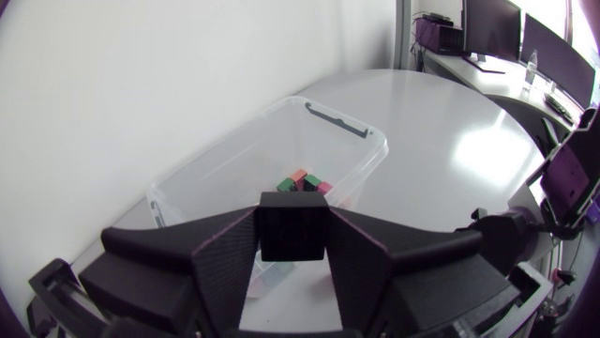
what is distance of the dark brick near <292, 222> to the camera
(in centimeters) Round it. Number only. 9
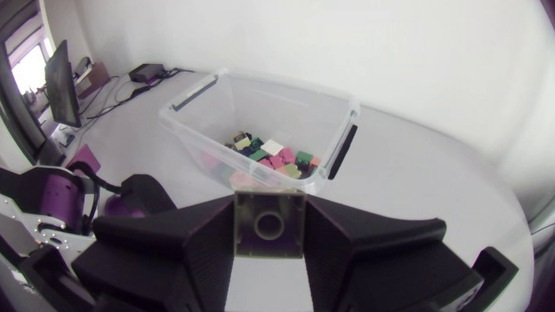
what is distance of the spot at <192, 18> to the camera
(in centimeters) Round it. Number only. 59
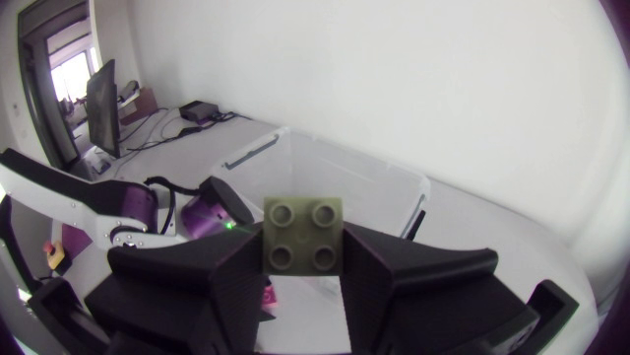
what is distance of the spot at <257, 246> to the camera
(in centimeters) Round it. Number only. 7
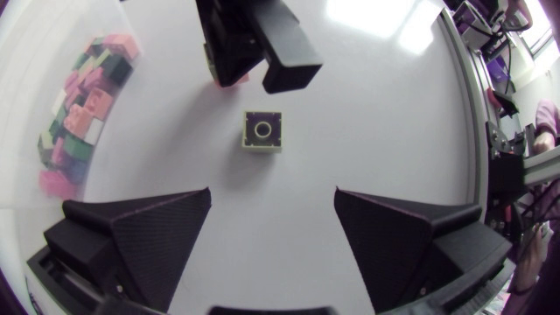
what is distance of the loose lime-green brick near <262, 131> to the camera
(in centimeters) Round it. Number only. 16
